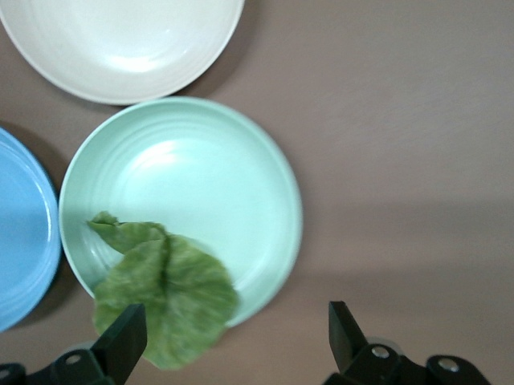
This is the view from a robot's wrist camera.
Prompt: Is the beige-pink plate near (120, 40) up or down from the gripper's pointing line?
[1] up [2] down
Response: [1] up

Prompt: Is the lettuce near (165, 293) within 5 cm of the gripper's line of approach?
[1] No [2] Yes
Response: [1] No

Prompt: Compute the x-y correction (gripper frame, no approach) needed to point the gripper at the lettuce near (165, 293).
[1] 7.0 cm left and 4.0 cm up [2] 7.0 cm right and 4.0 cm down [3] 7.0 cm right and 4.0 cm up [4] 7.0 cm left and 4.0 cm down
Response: [4] 7.0 cm left and 4.0 cm down

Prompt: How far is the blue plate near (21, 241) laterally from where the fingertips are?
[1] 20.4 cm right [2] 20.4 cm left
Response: [2] 20.4 cm left

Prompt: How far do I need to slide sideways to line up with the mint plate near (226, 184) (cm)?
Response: 1.7 cm left

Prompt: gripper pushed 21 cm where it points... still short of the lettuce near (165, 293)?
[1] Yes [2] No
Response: [2] No

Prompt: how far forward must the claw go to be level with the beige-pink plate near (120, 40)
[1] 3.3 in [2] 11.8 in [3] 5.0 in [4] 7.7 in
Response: [3] 5.0 in

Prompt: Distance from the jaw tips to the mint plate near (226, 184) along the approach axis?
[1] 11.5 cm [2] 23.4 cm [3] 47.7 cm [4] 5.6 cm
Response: [1] 11.5 cm

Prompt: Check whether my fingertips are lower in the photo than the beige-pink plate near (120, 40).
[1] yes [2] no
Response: [1] yes

